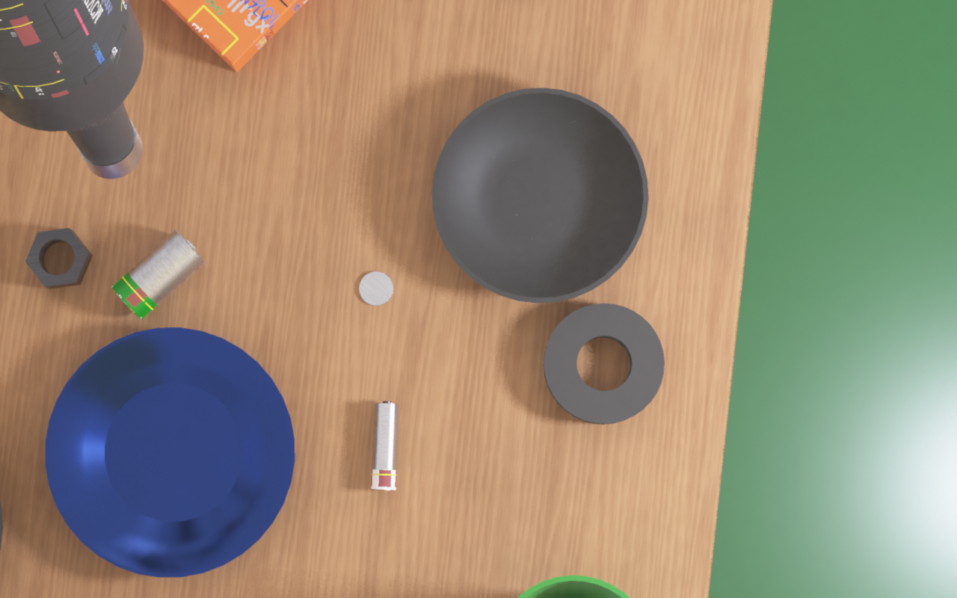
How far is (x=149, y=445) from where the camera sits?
1465 mm

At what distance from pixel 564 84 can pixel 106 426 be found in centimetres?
33.4

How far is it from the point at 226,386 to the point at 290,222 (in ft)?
0.340

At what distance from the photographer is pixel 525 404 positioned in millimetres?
1471

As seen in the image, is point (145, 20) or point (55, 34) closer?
point (55, 34)

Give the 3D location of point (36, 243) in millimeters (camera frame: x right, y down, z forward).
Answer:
(-257, -32, 1460)

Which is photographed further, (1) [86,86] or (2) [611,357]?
(2) [611,357]

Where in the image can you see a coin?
[376,288]

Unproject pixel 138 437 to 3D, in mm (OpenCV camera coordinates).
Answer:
(-198, 81, 1465)

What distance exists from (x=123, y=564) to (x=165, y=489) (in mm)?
51

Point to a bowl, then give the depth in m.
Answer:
(540, 195), 1.476 m

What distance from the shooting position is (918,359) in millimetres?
2098

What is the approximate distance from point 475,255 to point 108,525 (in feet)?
0.864

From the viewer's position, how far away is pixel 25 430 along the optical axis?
4.821 feet

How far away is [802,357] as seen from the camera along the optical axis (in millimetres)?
2098

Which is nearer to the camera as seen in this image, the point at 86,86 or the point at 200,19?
the point at 86,86

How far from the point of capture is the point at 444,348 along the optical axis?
1.473 metres

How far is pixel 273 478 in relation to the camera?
57.14 inches

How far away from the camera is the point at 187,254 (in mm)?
1452
